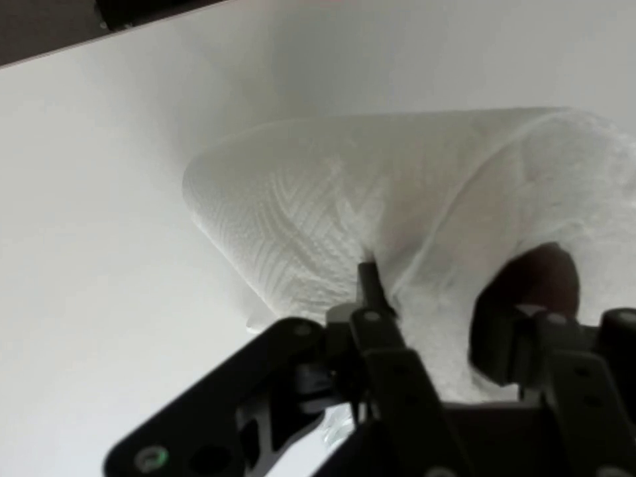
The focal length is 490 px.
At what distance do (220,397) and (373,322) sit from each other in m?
0.045

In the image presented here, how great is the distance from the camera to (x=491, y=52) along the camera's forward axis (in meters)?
0.409

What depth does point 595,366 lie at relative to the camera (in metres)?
0.095

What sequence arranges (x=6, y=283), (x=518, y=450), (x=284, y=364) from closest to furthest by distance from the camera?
(x=518, y=450) → (x=284, y=364) → (x=6, y=283)

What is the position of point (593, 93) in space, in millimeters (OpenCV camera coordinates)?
(244, -128, 429)

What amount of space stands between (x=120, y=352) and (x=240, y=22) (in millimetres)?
307

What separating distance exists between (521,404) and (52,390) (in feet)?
1.540

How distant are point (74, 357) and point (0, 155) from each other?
0.185m

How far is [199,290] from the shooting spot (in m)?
0.439

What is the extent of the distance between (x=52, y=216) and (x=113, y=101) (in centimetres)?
10.9

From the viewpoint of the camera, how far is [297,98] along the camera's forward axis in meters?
0.403

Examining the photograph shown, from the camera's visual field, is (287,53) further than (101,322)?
No

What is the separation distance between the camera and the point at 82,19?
1.092 metres

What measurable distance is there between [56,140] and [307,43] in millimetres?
215

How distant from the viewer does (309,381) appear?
0.118m

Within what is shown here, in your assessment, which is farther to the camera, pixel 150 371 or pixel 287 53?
pixel 150 371

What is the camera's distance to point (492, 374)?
11.1cm

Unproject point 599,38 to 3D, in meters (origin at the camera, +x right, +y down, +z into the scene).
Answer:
(0.241, -0.171, 0.416)

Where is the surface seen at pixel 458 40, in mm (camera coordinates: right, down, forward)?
(117, -165, 404)

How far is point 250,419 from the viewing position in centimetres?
9.7

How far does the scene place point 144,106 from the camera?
1.286 feet

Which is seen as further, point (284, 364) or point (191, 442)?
point (284, 364)

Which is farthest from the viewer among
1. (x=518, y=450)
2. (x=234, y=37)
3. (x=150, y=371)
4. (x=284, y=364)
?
(x=150, y=371)
